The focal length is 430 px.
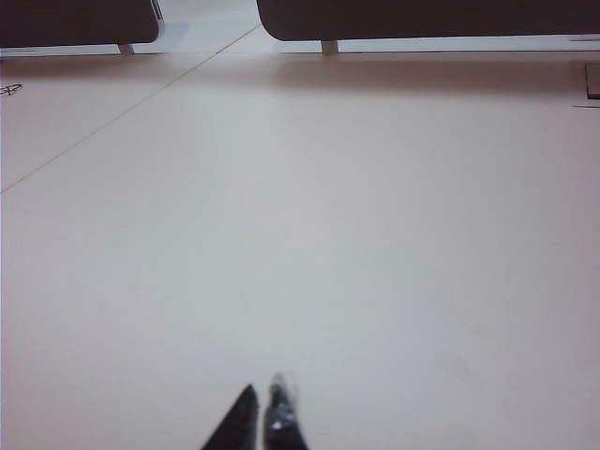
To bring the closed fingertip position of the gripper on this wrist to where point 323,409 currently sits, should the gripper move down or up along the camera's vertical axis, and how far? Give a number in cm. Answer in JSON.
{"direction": "down", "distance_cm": 5.3}

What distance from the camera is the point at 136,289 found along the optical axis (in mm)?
294

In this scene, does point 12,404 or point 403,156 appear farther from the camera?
point 403,156

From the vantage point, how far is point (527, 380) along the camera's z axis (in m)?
0.20

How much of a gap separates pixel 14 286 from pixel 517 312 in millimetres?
340

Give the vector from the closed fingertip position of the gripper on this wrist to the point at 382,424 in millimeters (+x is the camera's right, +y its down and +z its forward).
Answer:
(45, 56, 103)

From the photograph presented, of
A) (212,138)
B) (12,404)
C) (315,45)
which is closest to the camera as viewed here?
(12,404)

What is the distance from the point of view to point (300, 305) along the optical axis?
26.1 cm

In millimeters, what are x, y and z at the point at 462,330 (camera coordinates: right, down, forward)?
(85, 58, 232)

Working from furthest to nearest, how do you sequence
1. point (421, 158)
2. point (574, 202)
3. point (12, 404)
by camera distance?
1. point (421, 158)
2. point (574, 202)
3. point (12, 404)

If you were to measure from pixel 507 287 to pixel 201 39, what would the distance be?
0.72 metres

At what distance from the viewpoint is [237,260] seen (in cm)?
30.2

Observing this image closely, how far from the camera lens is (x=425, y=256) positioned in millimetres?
278

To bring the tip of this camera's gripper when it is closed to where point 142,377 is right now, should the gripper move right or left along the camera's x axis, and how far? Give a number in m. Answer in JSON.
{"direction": "left", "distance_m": 0.081}

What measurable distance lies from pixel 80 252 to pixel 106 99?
350 mm

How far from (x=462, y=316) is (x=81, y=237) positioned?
11.70 inches

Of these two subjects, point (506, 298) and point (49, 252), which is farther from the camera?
point (49, 252)

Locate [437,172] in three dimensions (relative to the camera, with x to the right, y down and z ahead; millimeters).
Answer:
(108, -41, 349)

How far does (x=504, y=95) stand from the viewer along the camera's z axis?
1.434 feet

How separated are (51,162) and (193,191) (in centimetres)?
20.3

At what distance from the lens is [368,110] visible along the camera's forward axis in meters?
0.46

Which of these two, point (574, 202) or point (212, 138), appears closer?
point (574, 202)

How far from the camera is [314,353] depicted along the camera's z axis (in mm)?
234

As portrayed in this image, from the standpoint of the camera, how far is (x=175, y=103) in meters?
0.56

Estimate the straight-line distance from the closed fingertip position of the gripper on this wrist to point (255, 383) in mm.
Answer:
138

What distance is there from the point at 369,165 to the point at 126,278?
21.6cm

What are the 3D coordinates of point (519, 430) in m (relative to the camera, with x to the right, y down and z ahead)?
(0.094, 0.091, 0.188)
